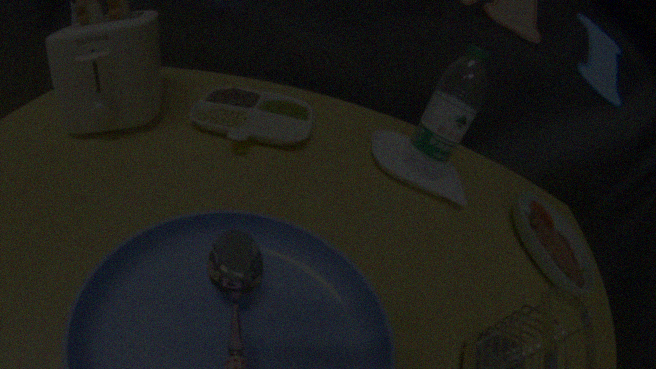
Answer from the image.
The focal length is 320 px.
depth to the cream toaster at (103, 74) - 28.2 centimeters
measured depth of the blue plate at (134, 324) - 15.8 centimeters
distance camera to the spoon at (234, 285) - 19.0 centimeters
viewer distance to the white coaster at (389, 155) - 45.4 centimeters
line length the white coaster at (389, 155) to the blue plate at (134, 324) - 39.2 centimeters
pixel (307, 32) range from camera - 57.0 centimeters
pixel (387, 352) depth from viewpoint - 17.8 centimeters
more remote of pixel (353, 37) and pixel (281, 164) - pixel (353, 37)
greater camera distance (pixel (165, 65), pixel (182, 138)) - pixel (165, 65)
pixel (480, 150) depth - 65.6 centimeters
